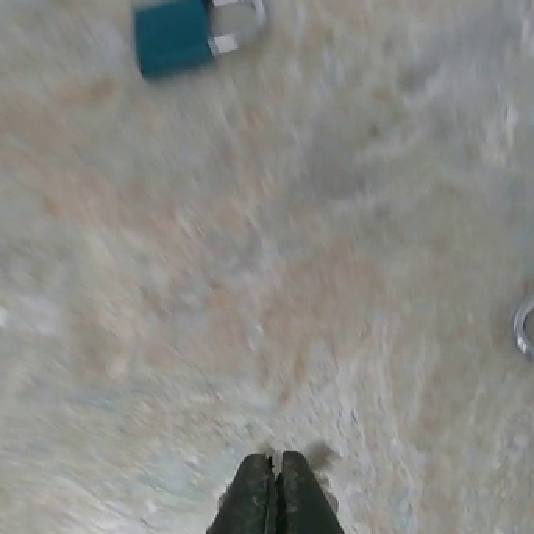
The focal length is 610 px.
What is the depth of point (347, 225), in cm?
25.4
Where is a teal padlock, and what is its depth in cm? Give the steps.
Position in the image: (174, 39)
Opposite edges: (135, 46), (264, 7)
Size in pixels = √((264 - 135)² + (46 - 7)²) = 135 px
Physical size ≈ 6.3 cm
Distance from the camera = focal length · physical size / size in pixels = 610 · 6.3 / 135 = 28.5 cm
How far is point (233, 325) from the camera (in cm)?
25.5
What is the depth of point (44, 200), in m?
0.290
